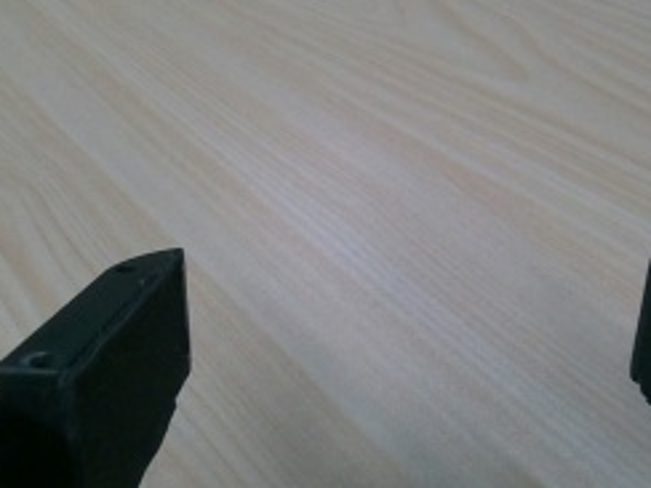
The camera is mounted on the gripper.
The camera is separated from the surface at (49, 476) by 68 millimetres.
Between the surface at (462, 398) and the surface at (158, 73), the greater distance from the camera belongs to the surface at (158, 73).
Measured from the camera, the surface at (164, 222) is 180 millimetres away.
